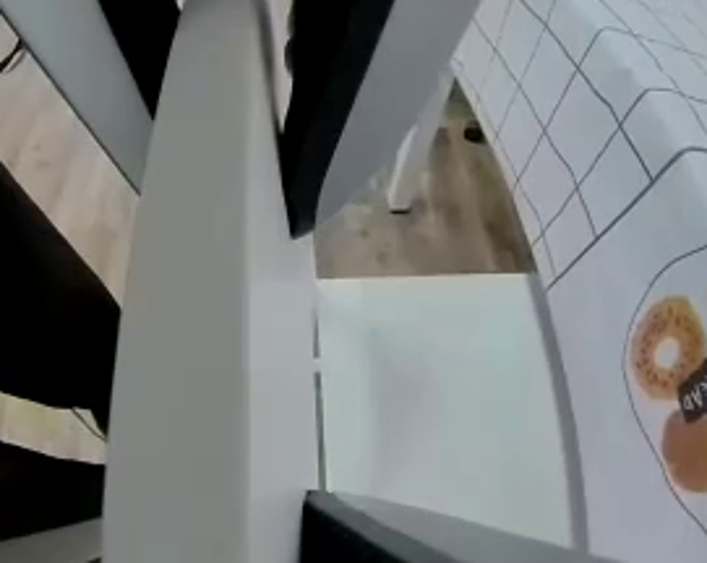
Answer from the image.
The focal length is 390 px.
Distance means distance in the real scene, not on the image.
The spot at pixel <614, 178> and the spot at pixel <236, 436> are 0.312 m apart.
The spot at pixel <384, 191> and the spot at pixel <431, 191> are 0.133 m apart.
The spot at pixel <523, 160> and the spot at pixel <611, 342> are 0.199 m apart.
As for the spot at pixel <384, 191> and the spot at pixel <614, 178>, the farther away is the spot at pixel <384, 191>.
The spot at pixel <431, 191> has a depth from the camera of 1.109 m.
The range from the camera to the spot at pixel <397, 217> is 1.063 m.
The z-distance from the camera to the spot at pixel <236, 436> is 0.047 m.
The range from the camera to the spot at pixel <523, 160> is 0.386 m.
